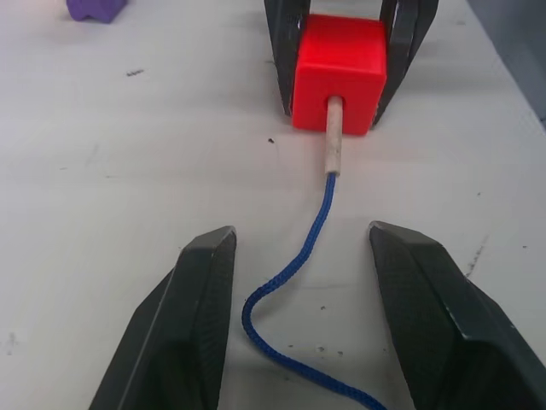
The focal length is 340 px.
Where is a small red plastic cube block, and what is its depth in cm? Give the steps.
Location: (342, 60)
Edges: (296, 70), (384, 79)
Span in pixels = √((384 − 296)² + (79 − 70)²) = 88 px
Actual span ≈ 2.8 cm
Depth = focal length × actual span ÷ span in pixels = 340 × 2.8 ÷ 88 = 10.8 cm
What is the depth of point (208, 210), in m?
0.110
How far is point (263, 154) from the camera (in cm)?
12.3
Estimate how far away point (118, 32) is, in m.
0.175
